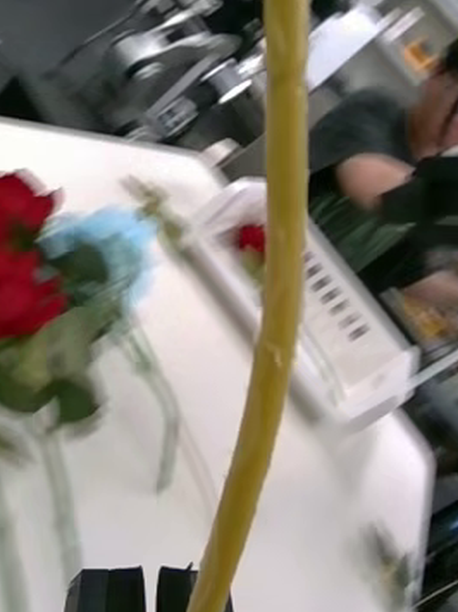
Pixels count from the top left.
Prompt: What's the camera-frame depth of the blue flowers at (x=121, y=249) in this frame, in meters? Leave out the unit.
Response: 0.579

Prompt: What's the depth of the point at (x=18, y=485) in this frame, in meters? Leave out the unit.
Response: 0.444

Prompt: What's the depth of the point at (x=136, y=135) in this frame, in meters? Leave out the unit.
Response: 2.526

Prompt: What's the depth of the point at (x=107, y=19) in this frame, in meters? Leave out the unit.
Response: 4.640

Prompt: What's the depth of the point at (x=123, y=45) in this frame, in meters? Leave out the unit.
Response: 2.211

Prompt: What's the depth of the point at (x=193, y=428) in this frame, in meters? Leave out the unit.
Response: 0.676

